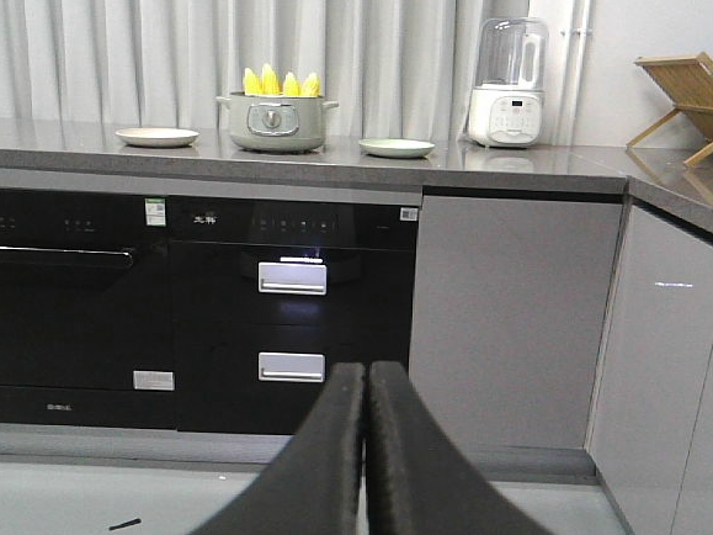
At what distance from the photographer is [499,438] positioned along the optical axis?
1.61m

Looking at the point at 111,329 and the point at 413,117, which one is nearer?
the point at 111,329

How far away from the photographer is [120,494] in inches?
60.83

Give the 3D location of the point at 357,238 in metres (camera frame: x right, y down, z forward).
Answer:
(0.004, -0.068, 1.444)

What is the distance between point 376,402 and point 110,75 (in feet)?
6.92

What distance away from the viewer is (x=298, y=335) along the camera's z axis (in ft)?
5.01

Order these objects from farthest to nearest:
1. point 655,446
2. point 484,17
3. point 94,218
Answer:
point 484,17, point 94,218, point 655,446

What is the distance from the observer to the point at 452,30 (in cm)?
187.7

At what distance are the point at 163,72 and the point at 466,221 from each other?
44.87 inches

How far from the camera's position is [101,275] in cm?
148.3

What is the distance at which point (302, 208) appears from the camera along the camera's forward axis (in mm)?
1424

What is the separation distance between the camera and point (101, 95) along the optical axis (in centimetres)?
201.0

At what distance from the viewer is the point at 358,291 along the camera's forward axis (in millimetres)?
1487

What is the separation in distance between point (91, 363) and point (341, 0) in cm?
126.4

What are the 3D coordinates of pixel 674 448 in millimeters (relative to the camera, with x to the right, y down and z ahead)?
(591, 336, 1137)

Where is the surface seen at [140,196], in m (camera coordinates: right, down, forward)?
(-0.496, -0.164, 1.423)

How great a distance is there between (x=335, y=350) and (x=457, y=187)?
0.51m

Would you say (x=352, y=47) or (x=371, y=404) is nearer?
(x=371, y=404)

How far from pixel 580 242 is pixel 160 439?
1176 mm

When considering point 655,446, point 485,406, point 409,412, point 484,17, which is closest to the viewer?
point 409,412

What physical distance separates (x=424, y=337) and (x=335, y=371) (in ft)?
4.67

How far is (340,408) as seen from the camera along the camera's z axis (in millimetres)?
96

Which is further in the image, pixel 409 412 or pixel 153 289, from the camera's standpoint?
pixel 153 289
